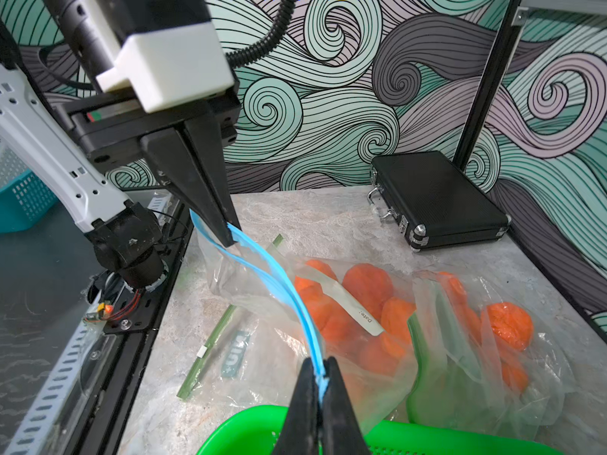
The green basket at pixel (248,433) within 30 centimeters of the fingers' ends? yes
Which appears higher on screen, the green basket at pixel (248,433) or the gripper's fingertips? the gripper's fingertips
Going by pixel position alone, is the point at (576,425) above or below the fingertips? below
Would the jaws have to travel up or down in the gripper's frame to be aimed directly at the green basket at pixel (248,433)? down
